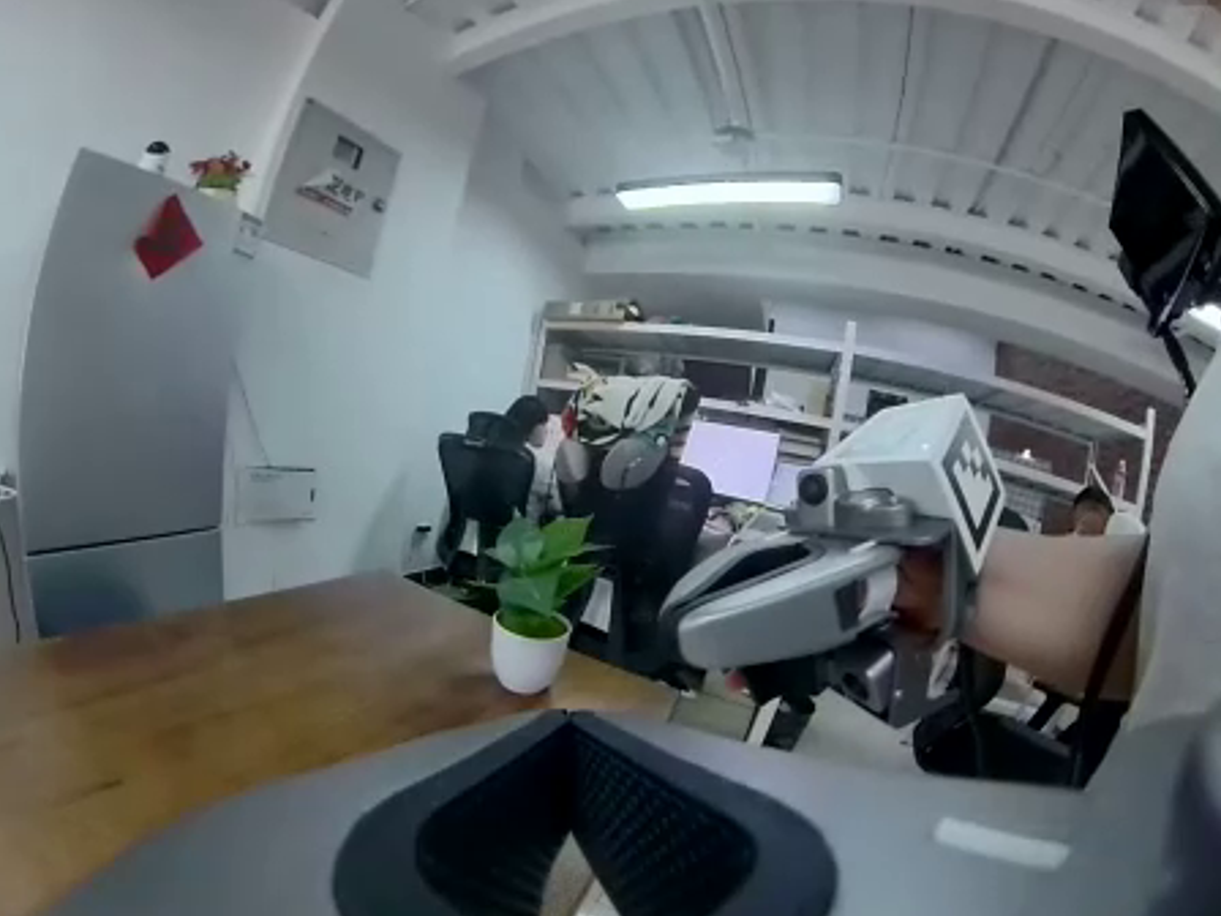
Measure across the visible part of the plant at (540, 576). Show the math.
Actual span ≈ 11.6 cm
Opposite edges: (500, 576), (595, 576)
Apparent span = 595 - 500 = 95 px
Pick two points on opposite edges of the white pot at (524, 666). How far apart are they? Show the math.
Actual span ≈ 8.8 cm
Opposite edges: (491, 655), (565, 655)
Apparent span = 565 - 491 = 74 px
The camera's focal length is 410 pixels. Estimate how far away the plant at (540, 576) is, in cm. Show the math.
Distance = focal length · actual span / apparent span = 410 · 11.6 / 95 = 50.1 cm
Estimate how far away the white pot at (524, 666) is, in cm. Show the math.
Distance = focal length · actual span / apparent span = 410 · 8.8 / 74 = 48.8 cm
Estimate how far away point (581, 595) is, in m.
1.29
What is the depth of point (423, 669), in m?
0.49
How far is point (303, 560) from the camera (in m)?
1.52
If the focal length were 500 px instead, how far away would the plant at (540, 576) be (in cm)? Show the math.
Distance = focal length · actual span / apparent span = 500 · 11.6 / 95 = 61.1 cm
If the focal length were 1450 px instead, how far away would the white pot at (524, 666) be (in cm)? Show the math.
Distance = focal length · actual span / apparent span = 1450 · 8.8 / 74 = 172.4 cm
